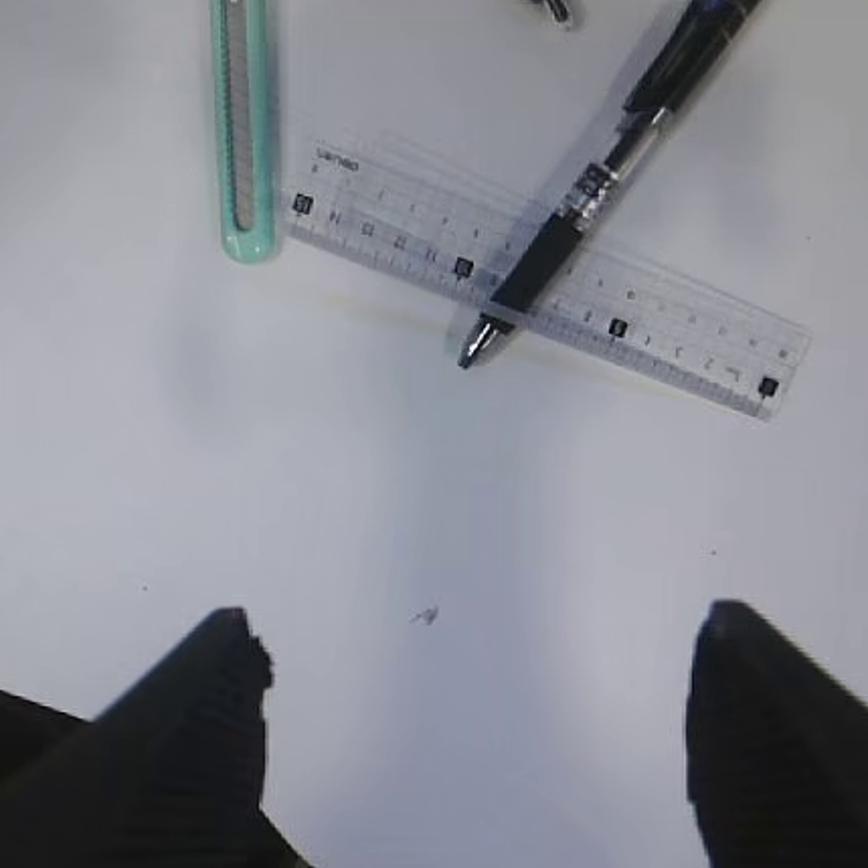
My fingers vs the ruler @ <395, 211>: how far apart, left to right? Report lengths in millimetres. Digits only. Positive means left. +17
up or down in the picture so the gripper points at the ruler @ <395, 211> up
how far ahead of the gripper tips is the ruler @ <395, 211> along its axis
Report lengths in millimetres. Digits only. 191
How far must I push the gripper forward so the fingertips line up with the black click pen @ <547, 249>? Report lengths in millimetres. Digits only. 190
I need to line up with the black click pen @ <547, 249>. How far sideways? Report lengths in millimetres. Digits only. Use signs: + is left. -27
